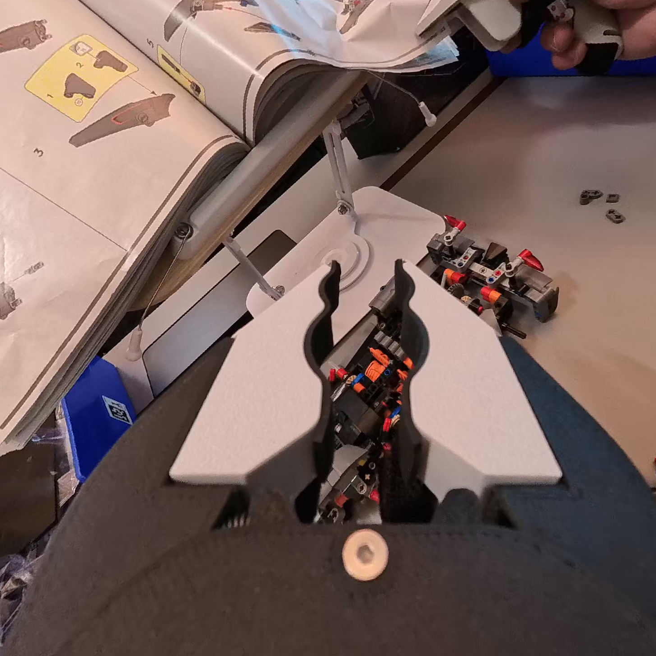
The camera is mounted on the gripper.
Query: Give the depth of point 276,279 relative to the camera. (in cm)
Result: 46.0 centimeters.
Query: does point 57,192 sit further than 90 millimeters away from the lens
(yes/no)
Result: Yes.
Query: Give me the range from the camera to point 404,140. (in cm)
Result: 46.9 centimeters.
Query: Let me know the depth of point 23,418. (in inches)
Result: 9.2 inches.
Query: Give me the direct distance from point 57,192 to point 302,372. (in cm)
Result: 22.5 centimeters.
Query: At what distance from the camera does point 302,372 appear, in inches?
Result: 3.4 inches.
